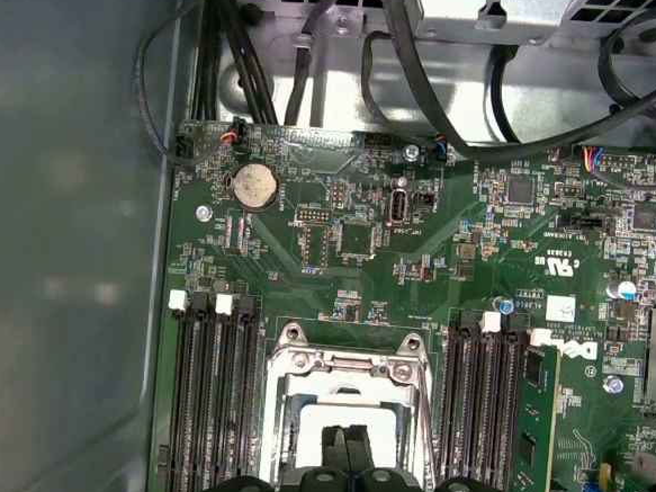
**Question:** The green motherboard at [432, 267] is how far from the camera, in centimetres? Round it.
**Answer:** 21 centimetres

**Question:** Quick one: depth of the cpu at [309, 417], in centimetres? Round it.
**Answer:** 20 centimetres

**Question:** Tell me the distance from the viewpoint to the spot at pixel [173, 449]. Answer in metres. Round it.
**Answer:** 0.20 metres

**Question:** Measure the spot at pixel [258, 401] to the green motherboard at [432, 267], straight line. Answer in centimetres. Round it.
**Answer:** 10 centimetres

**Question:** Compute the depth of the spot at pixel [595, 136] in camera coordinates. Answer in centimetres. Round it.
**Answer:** 22 centimetres

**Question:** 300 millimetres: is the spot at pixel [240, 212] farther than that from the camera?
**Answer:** no

